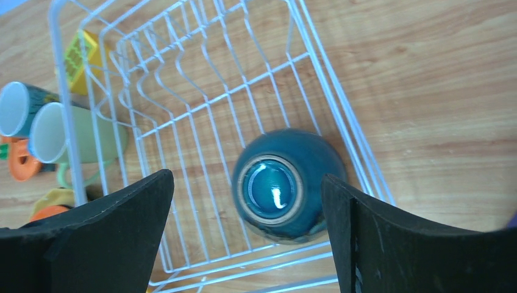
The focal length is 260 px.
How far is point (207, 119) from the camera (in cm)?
37.3
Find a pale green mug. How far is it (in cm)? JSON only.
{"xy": [47, 137], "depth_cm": 36.7}
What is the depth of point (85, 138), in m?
0.35
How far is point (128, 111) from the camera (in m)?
0.44
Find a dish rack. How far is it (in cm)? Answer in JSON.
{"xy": [217, 75], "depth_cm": 35.6}
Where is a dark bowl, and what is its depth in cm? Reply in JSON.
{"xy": [286, 160], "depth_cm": 22.5}
